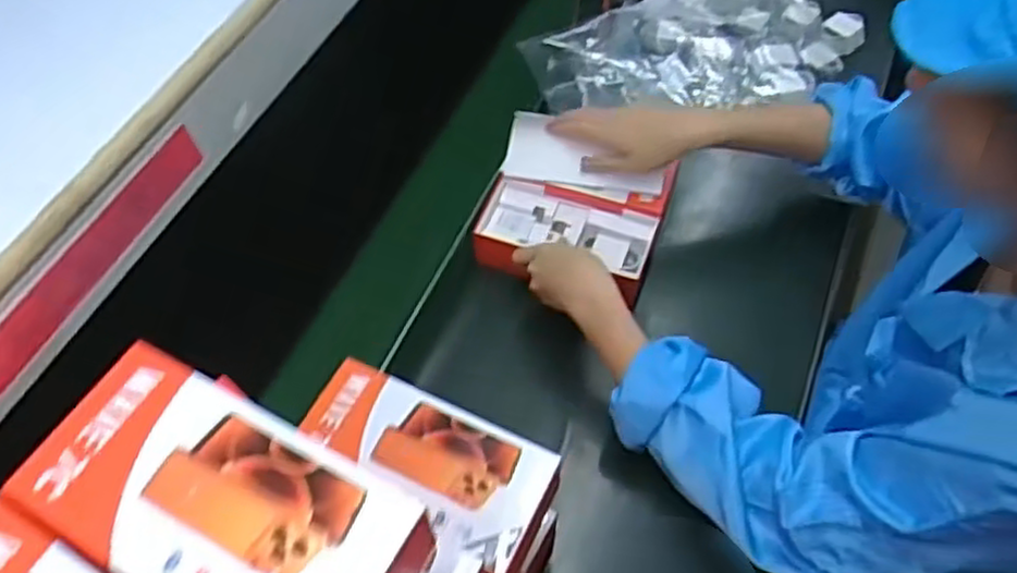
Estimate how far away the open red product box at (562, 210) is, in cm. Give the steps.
Endpoints: (491, 188), (654, 243)
Physical size ≈ 18.4 cm
Size in the image = √((654 − 491)² + (243 − 188)²) = 172 px
Focal length ≈ 790 px
Distance from the camera = focal length × physical size / size in the image = 790 × 18.4 / 172 = 84.5 cm
